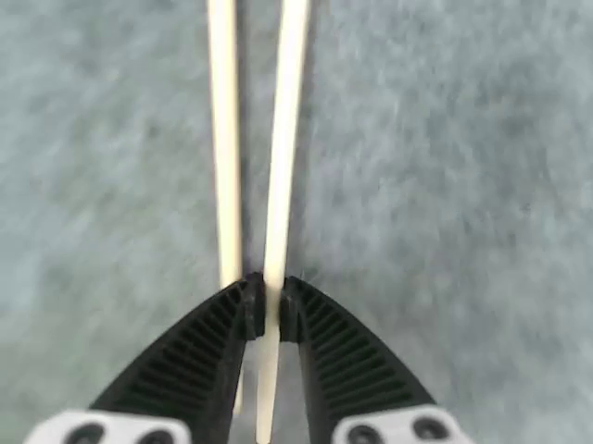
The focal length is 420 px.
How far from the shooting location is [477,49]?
0.114 metres

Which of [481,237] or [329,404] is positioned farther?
[481,237]

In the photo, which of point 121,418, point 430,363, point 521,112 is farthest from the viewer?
point 430,363

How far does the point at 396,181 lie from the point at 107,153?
0.080 metres

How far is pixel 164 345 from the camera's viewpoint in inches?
3.72

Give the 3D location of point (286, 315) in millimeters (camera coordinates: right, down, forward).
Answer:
(-5, 26, 117)

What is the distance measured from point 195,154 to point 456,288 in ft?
0.315

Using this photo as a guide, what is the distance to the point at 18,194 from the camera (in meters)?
0.108

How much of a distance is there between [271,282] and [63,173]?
0.062 m

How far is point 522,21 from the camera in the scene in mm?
114

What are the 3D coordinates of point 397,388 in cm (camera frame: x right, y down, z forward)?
(1.9, 3.5, 8.8)

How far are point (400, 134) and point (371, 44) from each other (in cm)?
2.6

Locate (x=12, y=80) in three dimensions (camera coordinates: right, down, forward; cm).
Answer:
(-6.9, -3.4, 9.8)

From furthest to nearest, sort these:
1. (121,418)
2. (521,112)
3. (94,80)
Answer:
(521,112), (94,80), (121,418)

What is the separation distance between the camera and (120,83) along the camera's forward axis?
0.336 ft

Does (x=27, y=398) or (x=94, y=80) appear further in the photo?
(x=27, y=398)

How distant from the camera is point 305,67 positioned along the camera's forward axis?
4.26 inches

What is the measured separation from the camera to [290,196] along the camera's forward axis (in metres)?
0.118

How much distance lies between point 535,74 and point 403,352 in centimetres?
9.9

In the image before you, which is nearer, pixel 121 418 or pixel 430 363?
pixel 121 418

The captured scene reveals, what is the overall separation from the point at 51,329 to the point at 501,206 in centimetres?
14.4

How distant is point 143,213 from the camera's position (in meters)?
0.115

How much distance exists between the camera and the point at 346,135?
0.117 m
